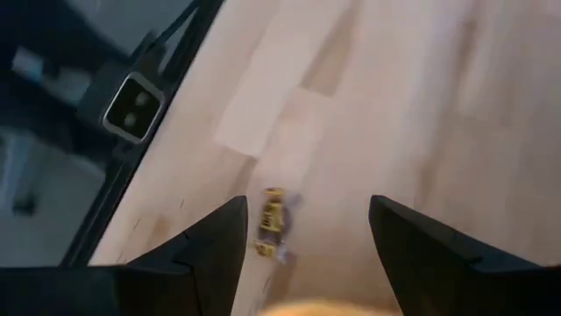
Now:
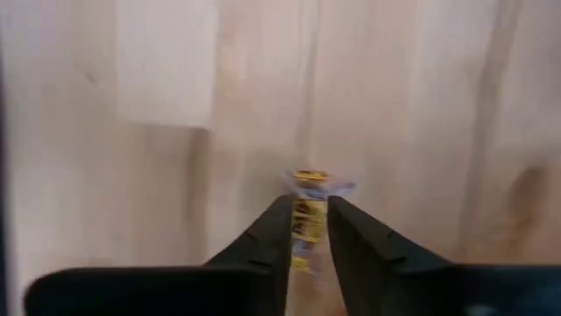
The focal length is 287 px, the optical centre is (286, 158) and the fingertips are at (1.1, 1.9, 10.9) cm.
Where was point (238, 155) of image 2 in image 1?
[268, 176]
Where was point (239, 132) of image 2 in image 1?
[272, 164]
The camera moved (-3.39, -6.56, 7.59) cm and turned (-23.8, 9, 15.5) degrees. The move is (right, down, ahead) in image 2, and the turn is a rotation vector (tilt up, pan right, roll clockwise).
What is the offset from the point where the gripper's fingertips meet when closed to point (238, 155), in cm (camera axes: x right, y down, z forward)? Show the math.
In image 1: (268, 176)
Lens distortion: small
Corrected for the turn = (268, 176) rotated by (23.8, -9, -15.5) degrees = (208, 64)
Parallax in y = 64 − 155 = -91 px
Pixels from centre = 64 − 158 = -94 px
Depth = (focal length × move down − pixels from centre × move ahead) / parallax = (287 × (-6.56) − (-94) × 7.59) / (-91) = (-1882.72 − (-713.46)) / (-91) = -1169.26 / (-91) = 12.8 cm
Right of the camera = (x − centre x) × depth / focal length = (238 − 286) × 12.8 / 287 = -2.1 cm
Down from the camera = (y − centre y) × depth / focal length = (155 − 158) × 12.8 / 287 = -0.1 cm
Offset = (right, down, depth) − fingertips = (-2.1, -0.1, 12.8) − (1.1, 1.9, 10.9) = (-3.2, -2.0, 1.9) cm
Between the fingers? no
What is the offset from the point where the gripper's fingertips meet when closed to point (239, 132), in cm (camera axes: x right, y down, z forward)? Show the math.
In image 1: (272, 164)
Lens distortion: small
Corrected for the turn = (272, 164) rotated by (23.8, -9, -15.5) degrees = (208, 49)
Parallax in y = 49 − 132 = -83 px
Pixels from centre = 49 − 158 = -109 px
Depth = (focal length × move down − pixels from centre × move ahead) / parallax = (287 × (-6.56) − (-109) × 7.59) / (-83) = (-1882.72 − (-827.31)) / (-83) = -1055.41 / (-83) = 12.7 cm
Right of the camera = (x − centre x) × depth / focal length = (239 − 286) × 12.7 / 287 = -2.1 cm
Down from the camera = (y − centre y) × depth / focal length = (132 − 158) × 12.7 / 287 = -1.2 cm
Offset = (right, down, depth) − fingertips = (-2.1, -1.2, 12.7) − (1.1, 1.9, 10.9) = (-3.2, -3.1, 1.8) cm
Between the fingers? no
